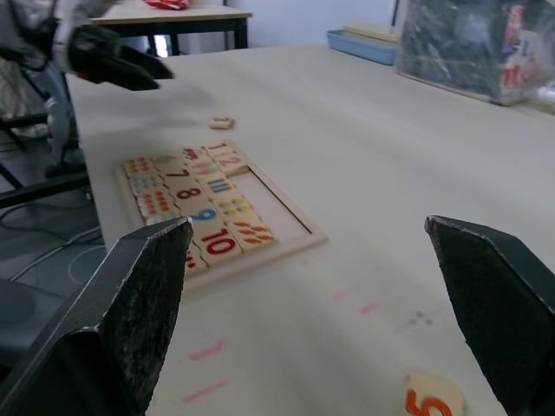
### Give the depth of point (399, 71) relative to the camera.
approximately 64.2 centimeters

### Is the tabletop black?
No, it's whitish

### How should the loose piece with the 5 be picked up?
Grip it gently by opposite edges

### Out of point (164, 327) and the board located at (208, 208), which is closer in?
point (164, 327)

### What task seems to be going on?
Filling a wooden number puzzle

